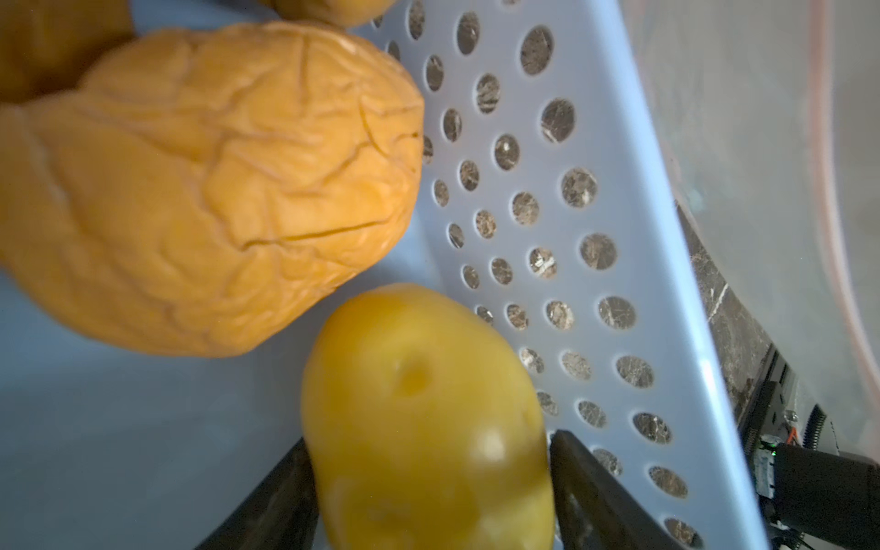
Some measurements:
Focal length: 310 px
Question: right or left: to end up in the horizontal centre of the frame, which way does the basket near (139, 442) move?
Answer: right

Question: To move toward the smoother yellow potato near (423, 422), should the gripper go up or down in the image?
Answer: up

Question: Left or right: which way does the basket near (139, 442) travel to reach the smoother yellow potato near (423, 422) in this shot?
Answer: right

